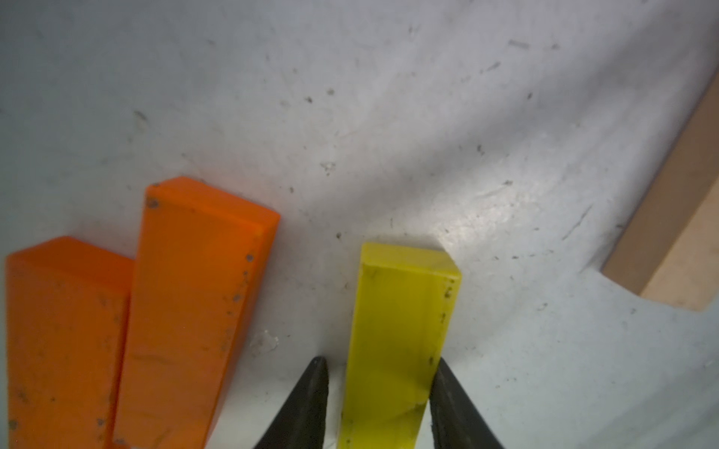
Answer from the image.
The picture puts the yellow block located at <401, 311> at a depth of 7 centimeters.
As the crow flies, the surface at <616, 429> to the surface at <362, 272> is 15 centimeters.
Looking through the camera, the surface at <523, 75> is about 7 centimeters away.
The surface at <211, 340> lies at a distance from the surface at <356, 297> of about 4 centimeters.
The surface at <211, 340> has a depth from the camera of 7 centimeters.
